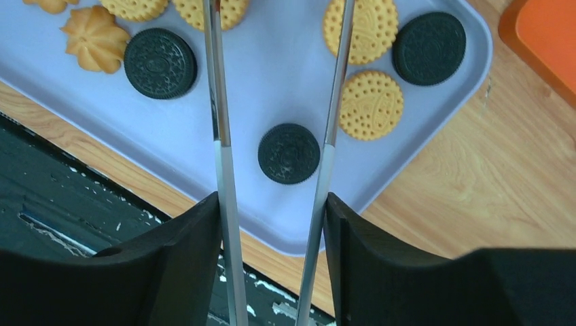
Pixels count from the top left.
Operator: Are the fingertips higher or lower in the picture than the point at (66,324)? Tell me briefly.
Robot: The fingertips are higher in the picture.
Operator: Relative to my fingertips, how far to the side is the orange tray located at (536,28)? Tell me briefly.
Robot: Roughly 17.4 cm to the right.
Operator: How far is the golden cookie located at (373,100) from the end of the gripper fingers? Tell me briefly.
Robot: 10.4 cm from the fingertips.
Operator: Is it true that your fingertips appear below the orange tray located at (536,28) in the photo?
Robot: Yes.
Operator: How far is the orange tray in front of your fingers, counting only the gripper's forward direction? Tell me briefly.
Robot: 11.3 cm from the fingertips.
